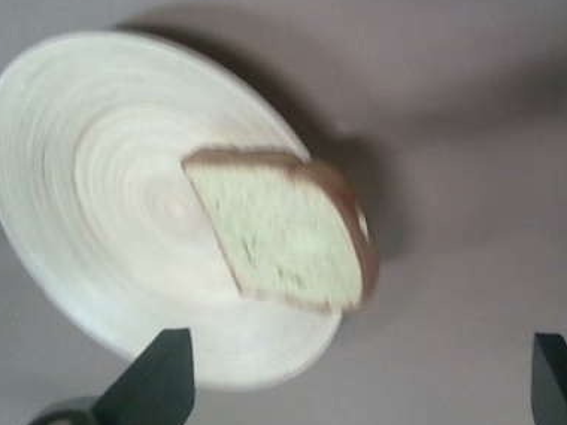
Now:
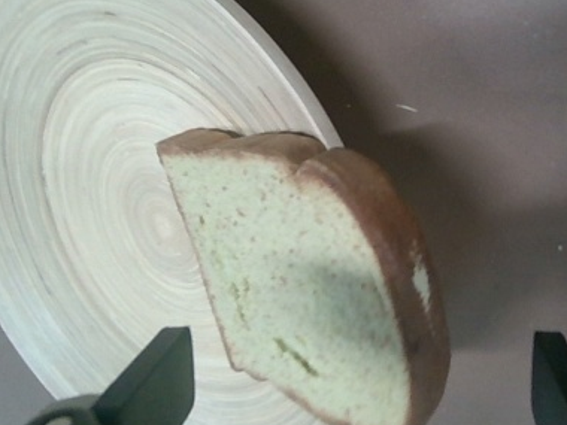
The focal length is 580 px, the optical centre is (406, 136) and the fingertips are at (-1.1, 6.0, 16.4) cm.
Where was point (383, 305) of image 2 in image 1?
[346, 239]
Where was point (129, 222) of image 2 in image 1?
[148, 210]
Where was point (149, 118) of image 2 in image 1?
[163, 141]
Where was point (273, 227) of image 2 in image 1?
[276, 206]
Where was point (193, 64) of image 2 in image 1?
[195, 107]
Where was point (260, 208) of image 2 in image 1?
[266, 195]
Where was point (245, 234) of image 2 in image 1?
[254, 212]
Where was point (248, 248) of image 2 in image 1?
[256, 219]
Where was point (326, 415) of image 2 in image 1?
[316, 304]
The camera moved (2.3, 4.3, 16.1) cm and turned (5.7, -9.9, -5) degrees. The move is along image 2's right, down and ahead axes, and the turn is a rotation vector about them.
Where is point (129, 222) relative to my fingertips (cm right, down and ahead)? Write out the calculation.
Same point in image 1: (148, 210)
Lens distortion: small
Without the rotation = (148, 210) rotated by (-5.7, 9.9, 5) degrees = (250, 246)
Parallax in x = 250 − 129 = 121 px
Pixels from centre = 250 − 406 = -156 px
Depth = (focal length × move right − pixels from centre × move ahead) / parallax = (580 × 2.3 − (-156) × 16.1) / 121 = (1334 − (-2511.6)) / 121 = 3845.6 / 121 = 31.8 cm
Right of the camera ≈ -15.3 cm
Down from the camera ≈ 4.8 cm
From the fingertips = (right, down, depth) − fingertips = (-15.3, 4.8, 31.8) − (-1.1, 6.0, 16.4) = (-14.2, -1.2, 15.4) cm
Would the fingertips close on that exact spot? no
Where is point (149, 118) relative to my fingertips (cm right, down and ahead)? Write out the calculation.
Same point in image 1: (163, 141)
Lens distortion: small
Without the rotation = (163, 141) rotated by (-5.7, 9.9, 5) degrees = (271, 181)
Parallax in x = 271 − 149 = 122 px
Pixels from centre = 271 − 406 = -135 px
Depth = (focal length × move right − pixels from centre × move ahead) / parallax = (580 × 2.3 − (-135) × 16.1) / 122 = (1334 − (-2173.5)) / 122 = 3507.5 / 122 = 28.8 cm
Right of the camera = (x − centre x) × depth / focal length = (149 − 406) × 28.8 / 580 = -12.8 cm
Down from the camera = (y − centre y) × depth / focal length = (118 − 136) × 28.8 / 580 = -0.9 cm
From the fingertips = (right, down, depth) − fingertips = (-12.8, -0.9, 28.8) − (-1.1, 6.0, 16.4) = (-11.7, -6.9, 12.4) cm
Would the fingertips close on that exact spot? no
